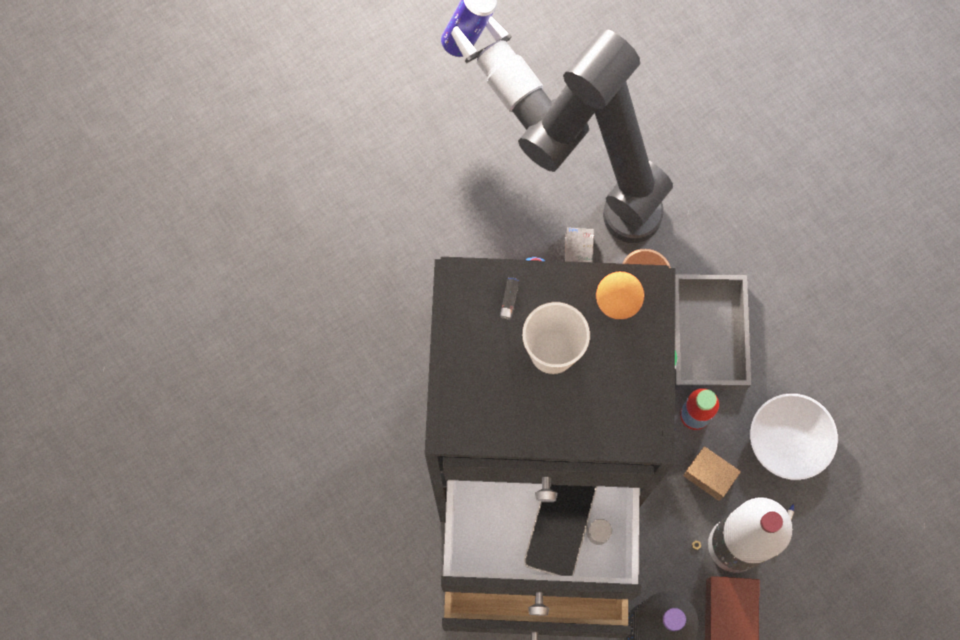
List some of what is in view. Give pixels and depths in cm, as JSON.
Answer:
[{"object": "bottle", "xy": [750, 535], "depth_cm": 207.1}]

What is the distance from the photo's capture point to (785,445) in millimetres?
2367

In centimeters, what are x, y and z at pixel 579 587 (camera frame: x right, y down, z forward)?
(12.6, 33.7, 180.9)

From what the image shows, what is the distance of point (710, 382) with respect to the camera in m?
2.358

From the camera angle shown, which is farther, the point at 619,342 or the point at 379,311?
the point at 379,311

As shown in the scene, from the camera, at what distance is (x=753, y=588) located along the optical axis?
2.252 m

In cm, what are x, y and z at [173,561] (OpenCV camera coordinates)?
(-49.7, 39.1, 232.4)

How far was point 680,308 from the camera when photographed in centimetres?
243.0

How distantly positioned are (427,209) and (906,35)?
3.000 feet

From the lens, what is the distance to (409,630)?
229.5 cm

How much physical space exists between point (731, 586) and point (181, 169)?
116.8 cm

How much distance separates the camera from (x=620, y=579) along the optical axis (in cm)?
183.2

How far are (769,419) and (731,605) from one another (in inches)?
12.64

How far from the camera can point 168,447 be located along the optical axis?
2.372 metres

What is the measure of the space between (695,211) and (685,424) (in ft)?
1.236

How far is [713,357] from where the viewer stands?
2.408 metres

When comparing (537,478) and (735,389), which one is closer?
(537,478)

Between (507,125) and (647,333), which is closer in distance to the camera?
(647,333)
